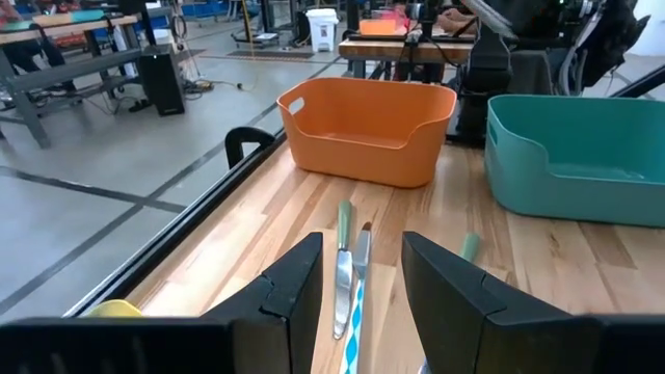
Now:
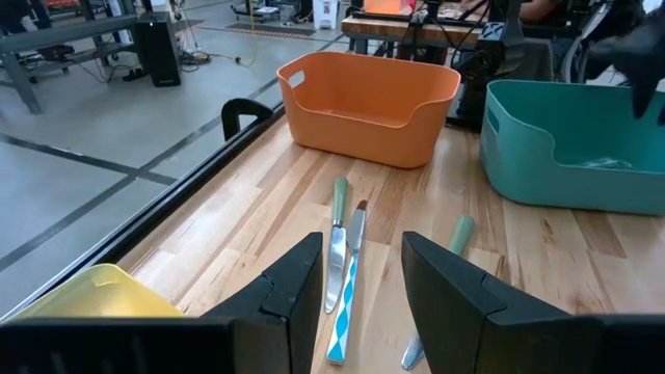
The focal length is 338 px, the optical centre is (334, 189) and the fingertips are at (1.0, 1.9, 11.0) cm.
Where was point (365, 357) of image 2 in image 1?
out of view
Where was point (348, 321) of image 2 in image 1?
[358, 347]
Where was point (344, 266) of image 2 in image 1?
[351, 289]
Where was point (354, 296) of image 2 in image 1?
[363, 321]
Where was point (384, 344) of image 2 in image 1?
[395, 371]
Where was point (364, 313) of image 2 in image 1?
[373, 338]
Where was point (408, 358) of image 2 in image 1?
out of view
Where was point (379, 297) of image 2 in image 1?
[388, 321]
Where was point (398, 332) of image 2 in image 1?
[408, 360]
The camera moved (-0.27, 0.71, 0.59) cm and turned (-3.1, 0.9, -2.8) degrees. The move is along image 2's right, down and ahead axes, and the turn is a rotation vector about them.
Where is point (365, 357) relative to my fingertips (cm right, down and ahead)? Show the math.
Match in image 1: out of view, so can't triangulate
Depth ≈ 28.8 cm
Right of the camera = (x − centre x) × depth ÷ focal length = (365 − 334) × 28.8 ÷ 338 = 2.6 cm
Down from the camera = (y − centre y) × depth ÷ focal length = (357 − 189) × 28.8 ÷ 338 = 14.3 cm
From the fingertips = (right, down, depth) − fingertips = (2.6, 14.3, 28.8) − (1.0, 1.9, 11.0) = (1.6, 12.4, 17.8) cm
Would the fingertips close on that exact spot? no
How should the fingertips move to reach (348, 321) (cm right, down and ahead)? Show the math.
Match in image 1: (358, 347)
Lens distortion: small
Corrected for the turn = (358, 347) rotated by (3.1, -0.9, 2.8) degrees = (345, 326)
Shift in y = 326 − 321 = 5 px, too small to triangulate
Depth ≈ 31.2 cm
Right of the camera = (x − centre x) × depth ÷ focal length = (348 − 334) × 31.2 ÷ 338 = 1.3 cm
Down from the camera = (y − centre y) × depth ÷ focal length = (321 − 189) × 31.2 ÷ 338 = 12.2 cm
From the fingertips = (right, down, depth) − fingertips = (1.3, 12.2, 31.2) − (1.0, 1.9, 11.0) = (0.3, 10.3, 20.2) cm
Would the fingertips close on that exact spot? no
